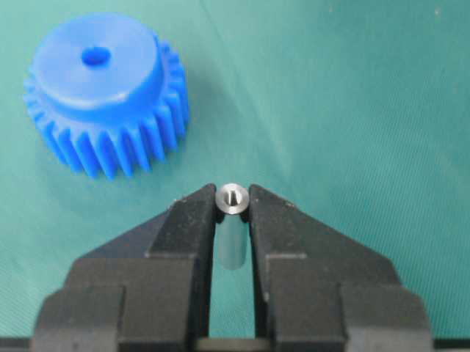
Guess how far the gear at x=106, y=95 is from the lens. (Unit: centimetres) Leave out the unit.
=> 21.7
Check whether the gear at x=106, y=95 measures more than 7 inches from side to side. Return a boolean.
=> False
